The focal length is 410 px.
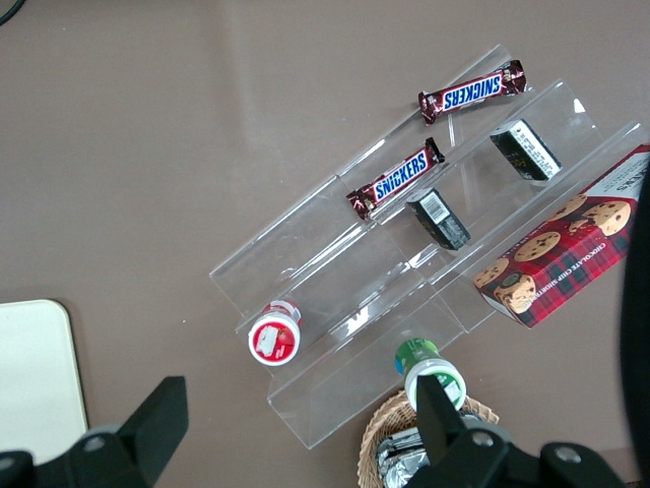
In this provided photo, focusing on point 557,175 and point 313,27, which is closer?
point 557,175

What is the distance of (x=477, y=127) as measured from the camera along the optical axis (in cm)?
56.4

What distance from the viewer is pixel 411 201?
449 mm

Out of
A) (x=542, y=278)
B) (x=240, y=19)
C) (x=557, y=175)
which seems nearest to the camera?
(x=542, y=278)

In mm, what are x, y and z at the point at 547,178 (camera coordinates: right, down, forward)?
(228, -66, 426)

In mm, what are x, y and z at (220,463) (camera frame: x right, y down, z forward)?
(-167, 337, 615)

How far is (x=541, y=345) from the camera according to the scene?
0.599 meters

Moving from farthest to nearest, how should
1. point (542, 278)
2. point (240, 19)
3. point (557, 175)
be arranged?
1. point (240, 19)
2. point (557, 175)
3. point (542, 278)

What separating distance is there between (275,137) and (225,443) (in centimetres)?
46.1

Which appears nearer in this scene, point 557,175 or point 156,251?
point 557,175

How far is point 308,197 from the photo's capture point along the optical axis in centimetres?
57.5

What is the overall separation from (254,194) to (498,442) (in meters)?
0.514

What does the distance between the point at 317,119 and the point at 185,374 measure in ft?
1.414

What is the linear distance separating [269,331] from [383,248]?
22.9 cm

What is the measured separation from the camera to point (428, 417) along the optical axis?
0.123 metres

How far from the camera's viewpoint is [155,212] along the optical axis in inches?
22.55

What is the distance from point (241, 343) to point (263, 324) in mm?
188

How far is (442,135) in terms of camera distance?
1.865 ft

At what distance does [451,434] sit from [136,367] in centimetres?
60.3

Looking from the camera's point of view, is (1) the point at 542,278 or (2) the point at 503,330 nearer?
(1) the point at 542,278

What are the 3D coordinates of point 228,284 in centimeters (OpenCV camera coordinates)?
(-14.9, 6.2, 58.3)

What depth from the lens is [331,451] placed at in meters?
0.614

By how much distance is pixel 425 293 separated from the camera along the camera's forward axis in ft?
1.530
